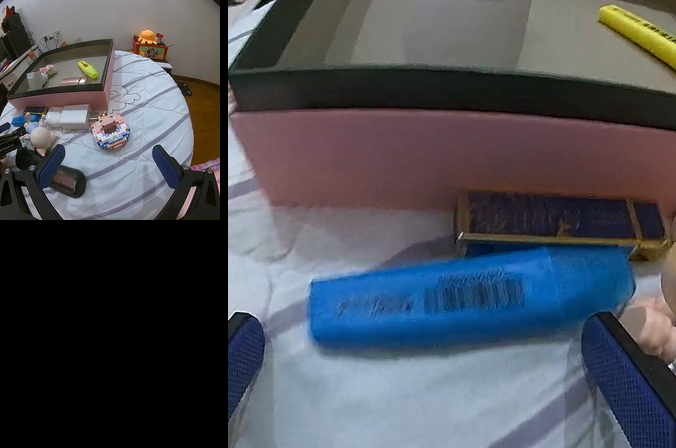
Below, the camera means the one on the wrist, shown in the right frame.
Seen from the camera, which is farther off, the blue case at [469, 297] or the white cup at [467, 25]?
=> the white cup
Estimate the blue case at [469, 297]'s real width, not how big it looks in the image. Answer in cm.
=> approximately 2.7 cm
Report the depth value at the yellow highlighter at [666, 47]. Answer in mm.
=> approximately 191 mm
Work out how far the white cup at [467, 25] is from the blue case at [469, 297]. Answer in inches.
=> approximately 4.0 in
